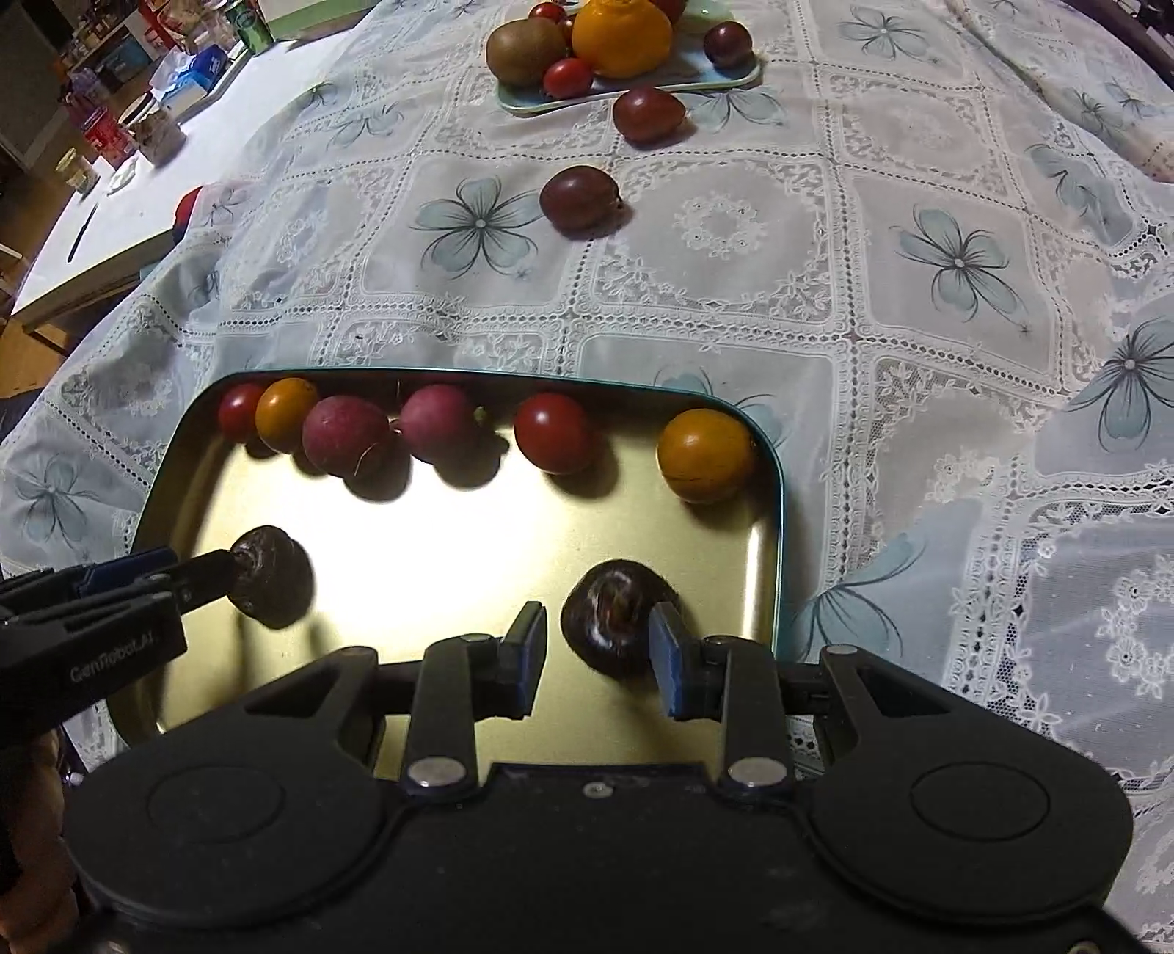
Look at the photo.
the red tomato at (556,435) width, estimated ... 3.0 cm
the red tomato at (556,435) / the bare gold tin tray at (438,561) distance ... 7.7 cm
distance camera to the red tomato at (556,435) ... 21.6 cm
